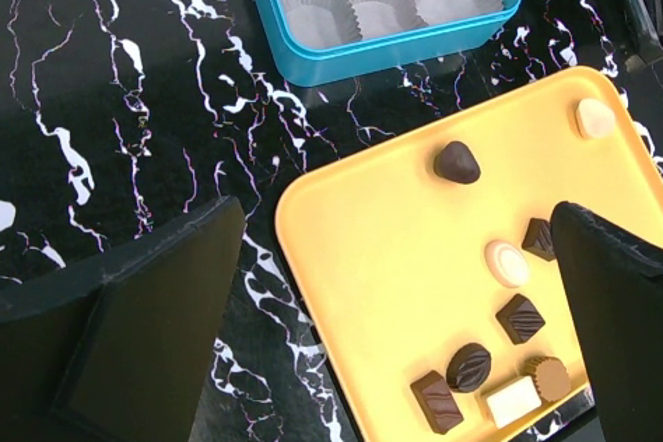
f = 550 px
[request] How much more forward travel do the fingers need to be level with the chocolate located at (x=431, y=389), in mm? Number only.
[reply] 27
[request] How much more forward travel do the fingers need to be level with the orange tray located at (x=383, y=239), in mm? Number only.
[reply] 117
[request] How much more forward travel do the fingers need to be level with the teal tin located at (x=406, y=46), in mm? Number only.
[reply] 224
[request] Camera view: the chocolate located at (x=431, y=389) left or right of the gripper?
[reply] right
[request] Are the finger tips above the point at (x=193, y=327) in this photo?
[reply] yes
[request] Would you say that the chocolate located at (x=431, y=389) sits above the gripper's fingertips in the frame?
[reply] no
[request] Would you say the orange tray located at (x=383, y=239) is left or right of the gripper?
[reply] left
